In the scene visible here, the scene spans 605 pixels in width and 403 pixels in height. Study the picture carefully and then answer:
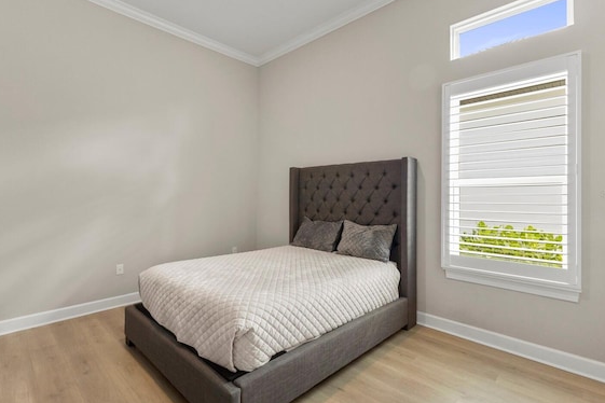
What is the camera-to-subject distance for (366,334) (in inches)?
83.6

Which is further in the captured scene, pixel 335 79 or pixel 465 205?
pixel 335 79

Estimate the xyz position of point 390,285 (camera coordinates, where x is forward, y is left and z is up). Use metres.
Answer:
(2.50, -0.70, -0.66)

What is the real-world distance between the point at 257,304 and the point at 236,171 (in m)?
2.80

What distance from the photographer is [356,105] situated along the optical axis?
3.22 metres

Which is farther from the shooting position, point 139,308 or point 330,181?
point 330,181

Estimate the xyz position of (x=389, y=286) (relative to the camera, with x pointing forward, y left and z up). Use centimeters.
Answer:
(248, -69, -67)

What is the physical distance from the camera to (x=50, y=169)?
267 centimetres

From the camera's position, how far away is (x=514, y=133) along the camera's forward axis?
224 cm

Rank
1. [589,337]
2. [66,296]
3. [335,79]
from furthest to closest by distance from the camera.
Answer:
1. [335,79]
2. [66,296]
3. [589,337]

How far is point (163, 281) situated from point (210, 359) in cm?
73

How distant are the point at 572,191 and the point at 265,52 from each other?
11.9 feet

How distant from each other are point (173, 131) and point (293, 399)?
9.68 feet

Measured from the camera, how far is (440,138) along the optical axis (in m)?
2.61

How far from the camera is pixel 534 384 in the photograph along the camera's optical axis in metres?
1.91

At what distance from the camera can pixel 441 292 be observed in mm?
2637

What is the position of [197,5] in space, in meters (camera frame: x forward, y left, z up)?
(3.06, 1.06, 1.97)

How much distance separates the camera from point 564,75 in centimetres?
205

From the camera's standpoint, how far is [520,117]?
2.21m

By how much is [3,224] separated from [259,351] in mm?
2496

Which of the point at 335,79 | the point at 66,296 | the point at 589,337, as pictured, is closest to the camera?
the point at 589,337

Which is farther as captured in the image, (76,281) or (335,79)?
(335,79)

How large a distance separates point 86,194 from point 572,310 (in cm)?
395
